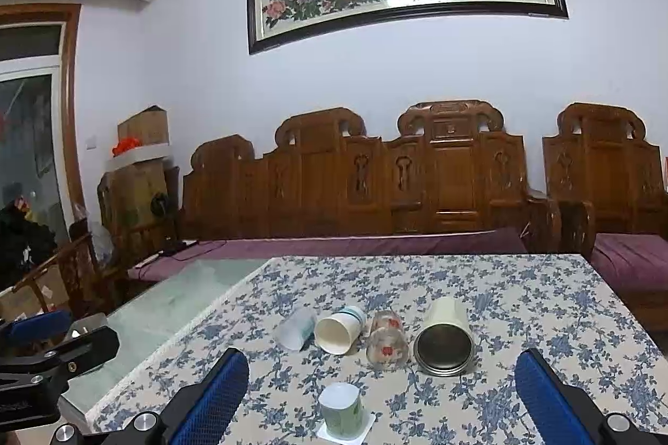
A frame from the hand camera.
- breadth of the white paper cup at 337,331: 2.5 in
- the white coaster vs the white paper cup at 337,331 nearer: the white coaster
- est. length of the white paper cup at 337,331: 3.8 in
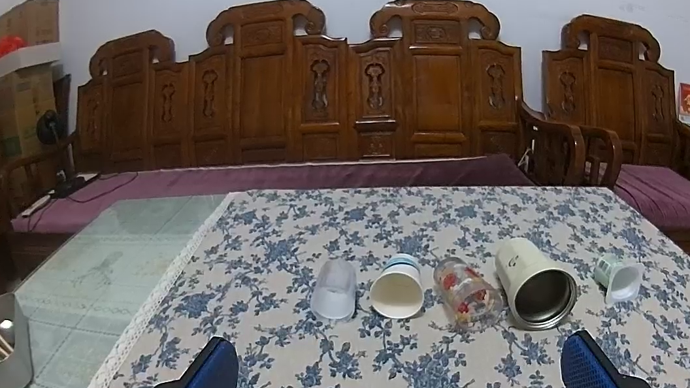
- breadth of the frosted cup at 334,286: 2.2 in
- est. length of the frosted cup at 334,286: 3.4 in
